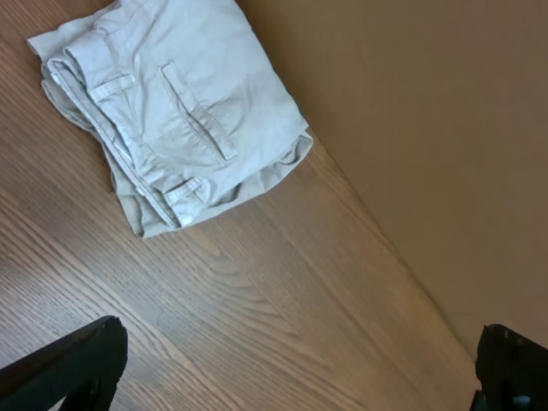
**Question:** How much more forward travel do the fingers need to be level with the cloth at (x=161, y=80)?
A. 8.4 cm
B. 13.8 cm
C. 22.6 cm
D. 37.3 cm
**Answer:** D

**Question:** Looking down from my wrist, is the cloth off to my left?
A. Yes
B. No
**Answer:** A

